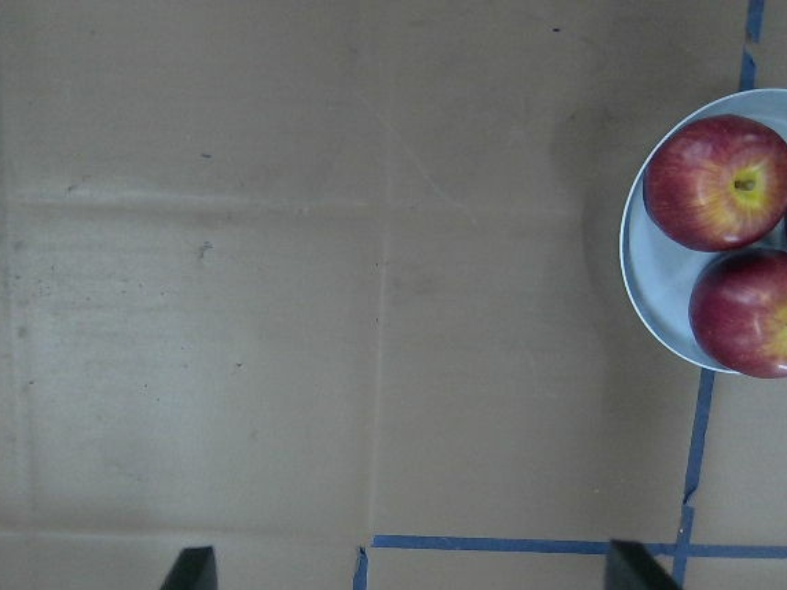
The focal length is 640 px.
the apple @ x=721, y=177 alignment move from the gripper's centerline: 19 cm to the right, 12 cm up.
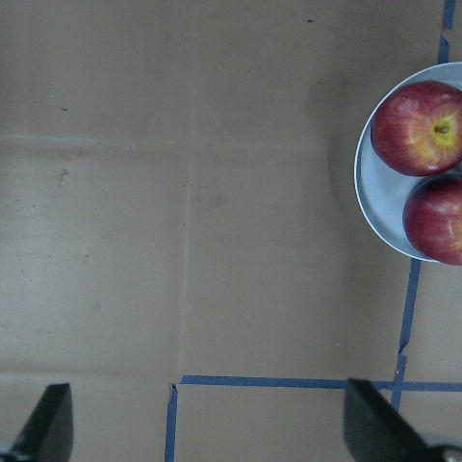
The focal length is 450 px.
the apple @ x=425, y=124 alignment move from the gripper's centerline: 19 cm to the right, 12 cm up.
